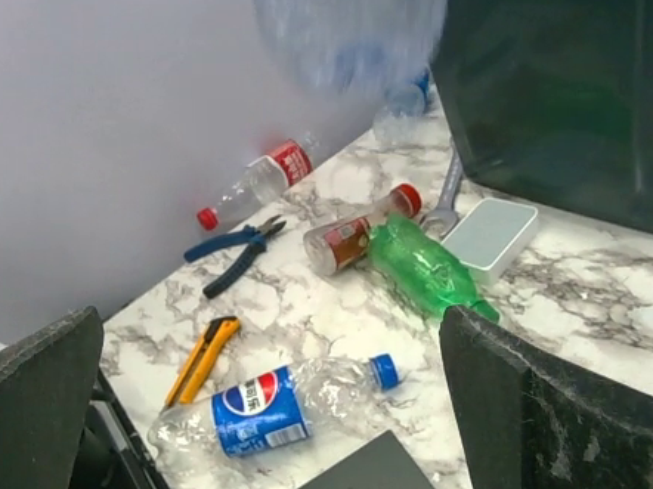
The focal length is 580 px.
(1) Supposing the image were spun a quarter turn twice, would the green bottle at <423, 269> lie to the right or left of the blue-labelled bottle at <278, 409>?
Solution: Left.
(2) If the picture were rotated 90 degrees clockwise, would the blue-labelled bottle at <278, 409> appear below or above the green bottle at <423, 269>?
Solution: Above.
(3) Sliding a ruler held flat across the picture from its top edge downward, which of the blue-labelled bottle at <278, 409> or the green bottle at <423, 269> does the ruler reach first?
Solution: The green bottle.
